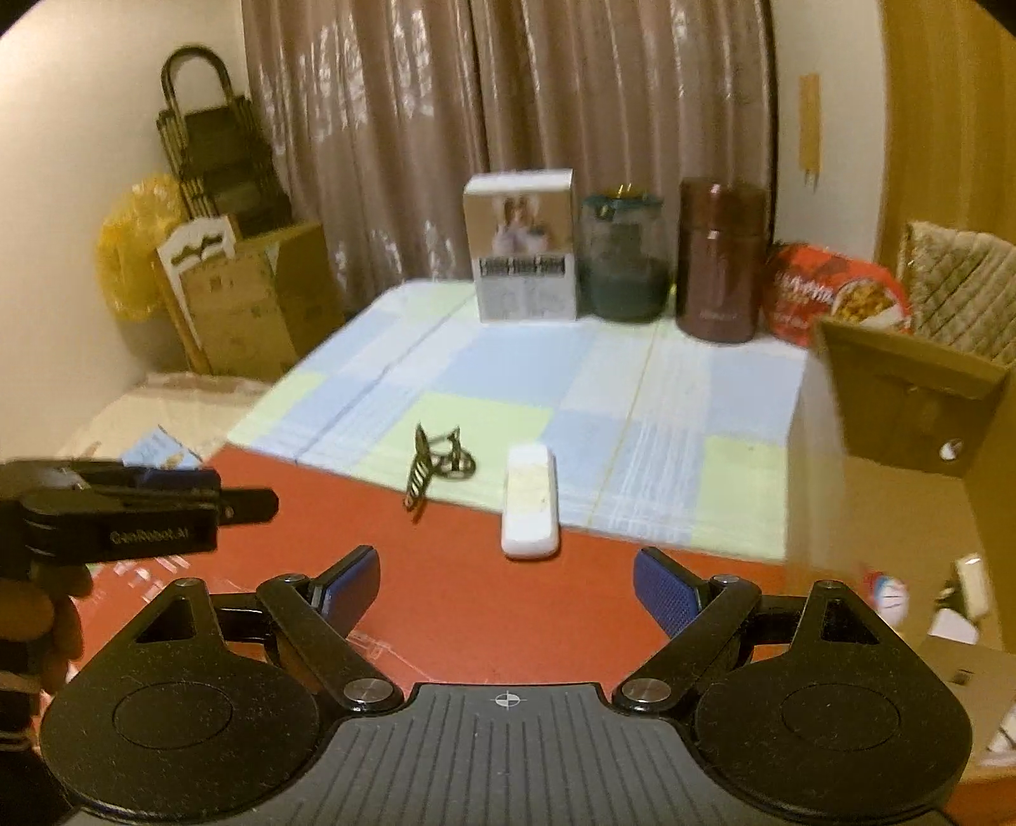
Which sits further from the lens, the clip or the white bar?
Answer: the clip
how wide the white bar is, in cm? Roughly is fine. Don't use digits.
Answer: four centimetres
